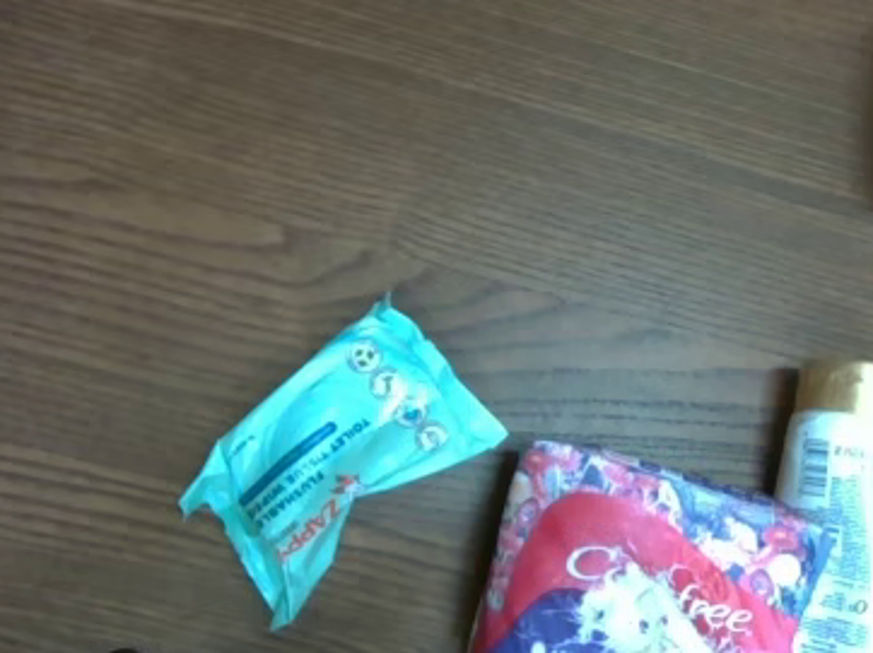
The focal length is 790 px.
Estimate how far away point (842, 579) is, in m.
0.331
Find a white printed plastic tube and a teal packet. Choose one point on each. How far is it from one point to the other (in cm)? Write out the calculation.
White printed plastic tube: at (845, 437), depth ≈ 33.9 cm
Teal packet: at (372, 418), depth ≈ 33.0 cm
Gap in the image plane ≈ 20.3 cm
Depth gap = 33.9 - 33.0 = 0.9 cm
Distance = sqrt(gap in the image plane^2 + depth gap^2) = sqrt(20.3^2 + 0.9^2) = 20.3 cm
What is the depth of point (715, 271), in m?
0.390
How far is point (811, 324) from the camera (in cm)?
39.6
